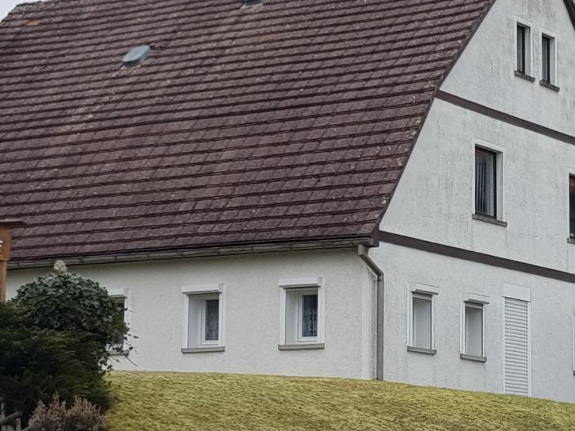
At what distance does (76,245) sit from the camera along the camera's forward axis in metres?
31.0

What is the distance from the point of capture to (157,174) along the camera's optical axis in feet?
104

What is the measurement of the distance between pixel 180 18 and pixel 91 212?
691cm

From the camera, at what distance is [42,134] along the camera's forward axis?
34.4 meters

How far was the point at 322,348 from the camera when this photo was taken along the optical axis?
1116 inches

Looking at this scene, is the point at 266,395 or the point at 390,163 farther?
the point at 390,163

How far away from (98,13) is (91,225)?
9129 millimetres

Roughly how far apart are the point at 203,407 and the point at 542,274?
44.5 feet

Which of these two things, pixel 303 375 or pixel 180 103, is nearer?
pixel 303 375

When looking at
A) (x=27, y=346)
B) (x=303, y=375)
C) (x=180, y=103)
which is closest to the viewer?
(x=27, y=346)

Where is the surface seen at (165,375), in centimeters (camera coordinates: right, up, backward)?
(-168, -221, -2343)

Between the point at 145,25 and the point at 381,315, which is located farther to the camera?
the point at 145,25

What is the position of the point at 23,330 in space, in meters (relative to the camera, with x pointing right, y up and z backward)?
(-3.05, -1.33, -19.70)

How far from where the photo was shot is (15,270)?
31.4m

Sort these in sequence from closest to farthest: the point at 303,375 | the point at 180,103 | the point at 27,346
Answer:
the point at 27,346 < the point at 303,375 < the point at 180,103

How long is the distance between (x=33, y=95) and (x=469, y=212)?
10229mm

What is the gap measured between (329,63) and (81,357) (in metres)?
13.1

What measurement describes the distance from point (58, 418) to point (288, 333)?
11.3m

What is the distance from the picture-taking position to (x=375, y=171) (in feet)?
93.8

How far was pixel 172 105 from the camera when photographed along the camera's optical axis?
1310 inches

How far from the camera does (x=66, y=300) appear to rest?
68.4 feet

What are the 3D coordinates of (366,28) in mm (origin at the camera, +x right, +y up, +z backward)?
(1521, 3604, -32539)

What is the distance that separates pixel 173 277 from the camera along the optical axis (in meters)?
30.1
